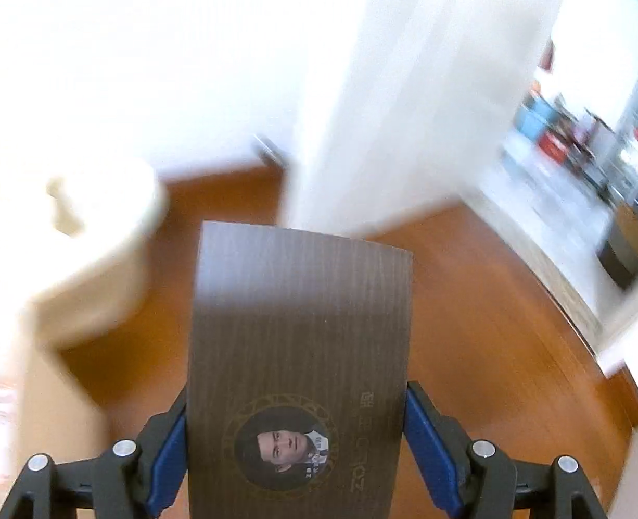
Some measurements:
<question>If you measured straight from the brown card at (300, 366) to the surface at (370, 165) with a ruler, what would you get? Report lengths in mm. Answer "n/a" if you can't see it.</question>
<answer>about 580 millimetres</answer>
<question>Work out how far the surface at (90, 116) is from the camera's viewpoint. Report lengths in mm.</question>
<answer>about 444 millimetres</answer>
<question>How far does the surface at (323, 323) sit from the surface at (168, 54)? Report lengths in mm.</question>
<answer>about 612 millimetres</answer>
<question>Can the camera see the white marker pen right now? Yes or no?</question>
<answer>no</answer>
